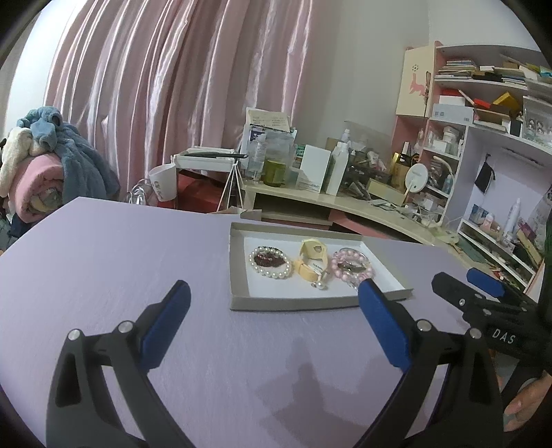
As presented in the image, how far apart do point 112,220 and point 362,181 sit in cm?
112.3

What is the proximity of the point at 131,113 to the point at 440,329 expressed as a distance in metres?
1.361

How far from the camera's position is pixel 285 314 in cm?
24.9

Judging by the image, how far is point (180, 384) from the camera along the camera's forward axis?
136 mm

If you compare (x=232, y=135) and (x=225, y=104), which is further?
(x=232, y=135)

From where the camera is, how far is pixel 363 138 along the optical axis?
3.577 feet

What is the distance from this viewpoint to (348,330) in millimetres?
237

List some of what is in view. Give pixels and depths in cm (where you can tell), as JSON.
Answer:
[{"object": "pearl bracelet", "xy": [270, 262]}, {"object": "tray", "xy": [238, 276], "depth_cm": 29.3}, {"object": "bare lilac tabletop", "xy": [104, 262], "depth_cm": 23.9}]

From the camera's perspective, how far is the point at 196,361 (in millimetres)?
164

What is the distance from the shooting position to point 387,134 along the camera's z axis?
1156 millimetres

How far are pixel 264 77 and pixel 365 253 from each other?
3.240 ft

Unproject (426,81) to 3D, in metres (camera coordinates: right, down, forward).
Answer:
(0.890, -0.846, 0.784)

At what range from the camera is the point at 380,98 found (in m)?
1.050

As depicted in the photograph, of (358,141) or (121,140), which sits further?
(358,141)

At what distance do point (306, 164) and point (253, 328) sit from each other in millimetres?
744

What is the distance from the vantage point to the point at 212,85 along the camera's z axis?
81.4cm

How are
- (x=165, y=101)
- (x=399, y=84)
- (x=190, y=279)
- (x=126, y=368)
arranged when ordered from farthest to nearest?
(x=399, y=84) → (x=165, y=101) → (x=190, y=279) → (x=126, y=368)

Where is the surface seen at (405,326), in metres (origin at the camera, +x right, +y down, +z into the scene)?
(0.053, 0.041, 0.067)
